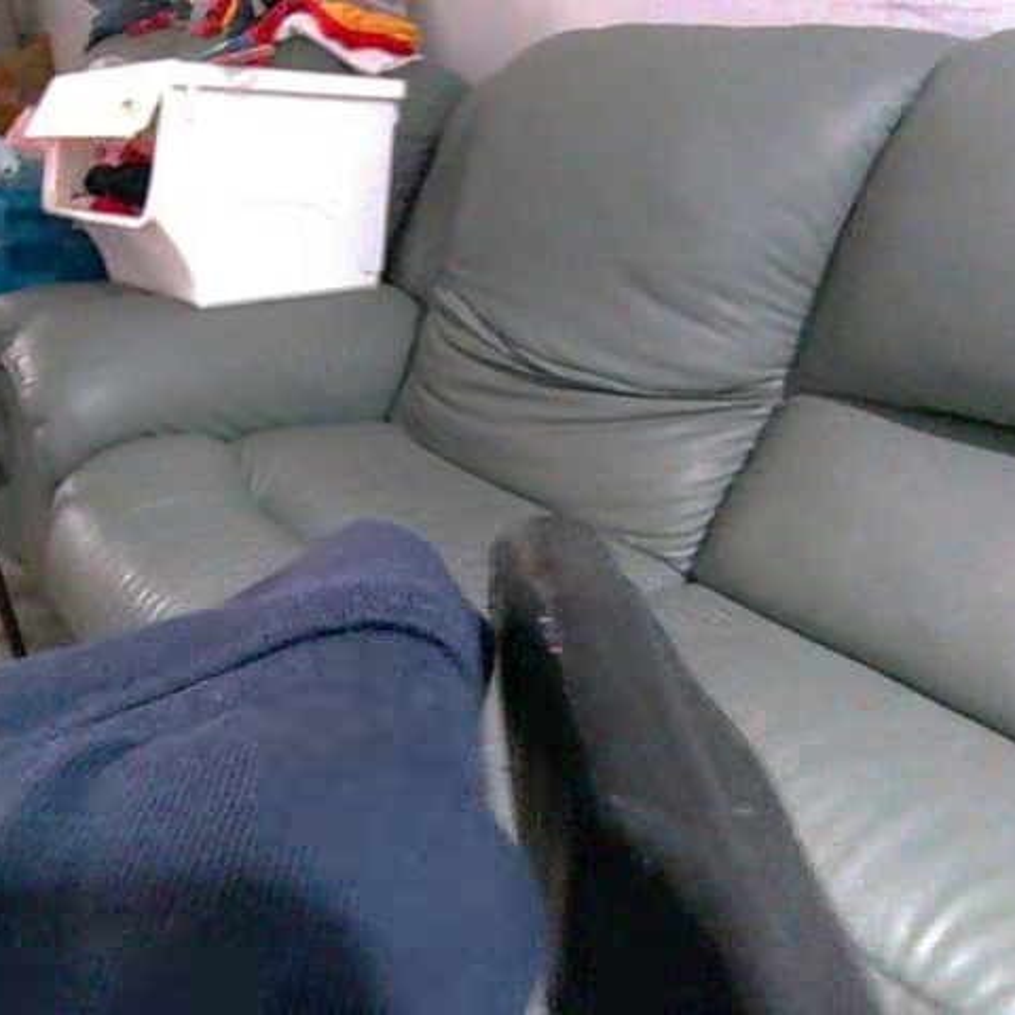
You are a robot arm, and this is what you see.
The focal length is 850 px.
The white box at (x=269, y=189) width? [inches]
10.3
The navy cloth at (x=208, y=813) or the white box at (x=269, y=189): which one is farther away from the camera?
white box
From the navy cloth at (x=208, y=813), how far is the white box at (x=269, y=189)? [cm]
104.7
